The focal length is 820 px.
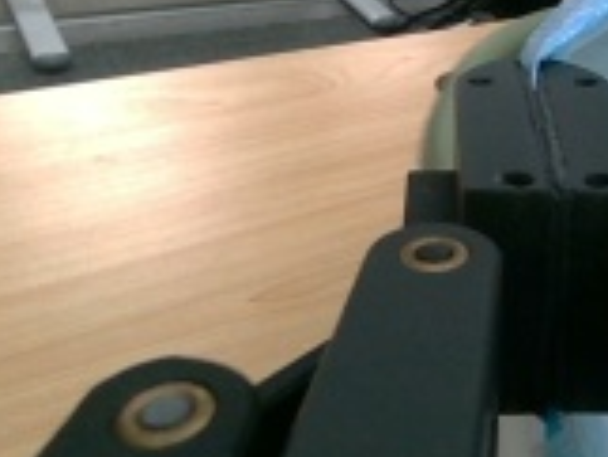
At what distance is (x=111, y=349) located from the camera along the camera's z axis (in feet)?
1.233

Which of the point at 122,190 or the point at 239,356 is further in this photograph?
the point at 122,190

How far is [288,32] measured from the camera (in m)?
1.910

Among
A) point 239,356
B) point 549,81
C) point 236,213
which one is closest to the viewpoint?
point 549,81

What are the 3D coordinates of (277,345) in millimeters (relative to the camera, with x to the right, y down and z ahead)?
(-10, 52, 382)

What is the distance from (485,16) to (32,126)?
5.511 feet

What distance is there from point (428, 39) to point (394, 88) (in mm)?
88

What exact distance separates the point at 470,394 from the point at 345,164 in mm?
434

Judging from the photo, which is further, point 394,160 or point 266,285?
point 394,160

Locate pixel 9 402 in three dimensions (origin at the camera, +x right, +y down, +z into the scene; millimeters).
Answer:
(-110, 66, 353)

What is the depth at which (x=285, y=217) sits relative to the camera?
0.451m

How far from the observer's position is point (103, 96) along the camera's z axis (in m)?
0.523

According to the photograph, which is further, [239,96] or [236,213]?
[239,96]

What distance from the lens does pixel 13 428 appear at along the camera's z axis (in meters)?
0.344

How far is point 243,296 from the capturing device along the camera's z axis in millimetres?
404

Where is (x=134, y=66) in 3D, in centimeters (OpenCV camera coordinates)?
(-33.3, -33.1, 173.8)

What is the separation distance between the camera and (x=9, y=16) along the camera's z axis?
1.794 meters

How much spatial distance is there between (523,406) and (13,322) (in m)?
0.327

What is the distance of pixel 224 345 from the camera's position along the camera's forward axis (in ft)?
1.248

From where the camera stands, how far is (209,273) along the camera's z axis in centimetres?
41.4

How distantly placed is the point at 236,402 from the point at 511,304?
0.117 ft

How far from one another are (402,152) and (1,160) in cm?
21.9

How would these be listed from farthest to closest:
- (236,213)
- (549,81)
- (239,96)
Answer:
(239,96)
(236,213)
(549,81)
